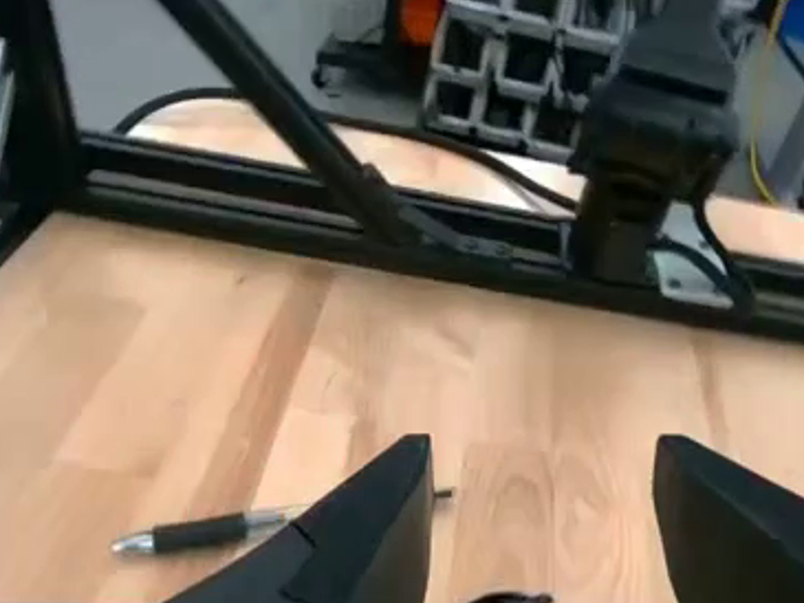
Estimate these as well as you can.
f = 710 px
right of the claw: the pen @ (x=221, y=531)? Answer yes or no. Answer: No.
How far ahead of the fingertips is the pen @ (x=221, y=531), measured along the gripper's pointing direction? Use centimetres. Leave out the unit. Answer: 15.8
